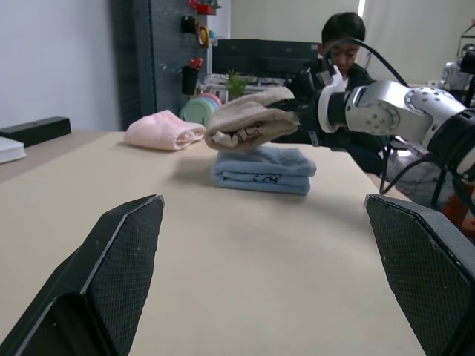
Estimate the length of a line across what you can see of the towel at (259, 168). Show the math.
True span ≈ 15.5 cm
Endpoints: (214, 164), (314, 173)
Apparent span = sqrt((314 - 214)^2 + (173 - 164)^2) = 100 px
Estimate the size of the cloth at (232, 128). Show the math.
True span ≈ 12.5 cm
Endpoints: (205, 140), (279, 109)
Apparent span = sqrt((279 - 205)^2 + (140 - 109)^2) = 80 px
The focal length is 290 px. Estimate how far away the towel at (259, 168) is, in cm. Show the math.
Distance from the camera = focal length * true span / apparent span = 290 * 15.5 / 100 = 45.0 cm
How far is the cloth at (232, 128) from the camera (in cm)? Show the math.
Distance from the camera = focal length * true span / apparent span = 290 * 12.5 / 80 = 45.3 cm
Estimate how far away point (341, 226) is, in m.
0.356
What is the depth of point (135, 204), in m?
0.083
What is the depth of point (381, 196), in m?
0.096
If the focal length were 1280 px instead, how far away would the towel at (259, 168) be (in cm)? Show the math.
Distance from the camera = focal length * true span / apparent span = 1280 * 15.5 / 100 = 198.4 cm
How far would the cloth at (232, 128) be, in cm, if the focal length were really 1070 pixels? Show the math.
Distance from the camera = focal length * true span / apparent span = 1070 * 12.5 / 80 = 167.2 cm
